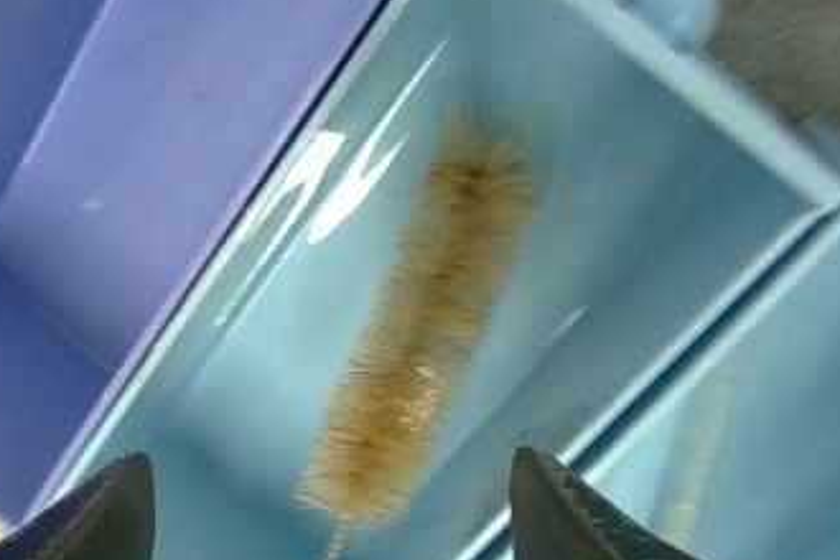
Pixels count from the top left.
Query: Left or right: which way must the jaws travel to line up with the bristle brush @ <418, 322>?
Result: With the gripper as reference, the bristle brush @ <418, 322> sits to the right.
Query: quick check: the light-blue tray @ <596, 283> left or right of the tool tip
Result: Relative to my fingers, the light-blue tray @ <596, 283> is on my right.
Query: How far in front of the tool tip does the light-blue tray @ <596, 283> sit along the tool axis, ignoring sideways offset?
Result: Depth-wise, along the approach, the light-blue tray @ <596, 283> lies in front of the fingers by 8 cm.
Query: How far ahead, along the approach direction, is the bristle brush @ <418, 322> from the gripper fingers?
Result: The gripper's remaining advance to be level with the bristle brush @ <418, 322> is 6 cm.
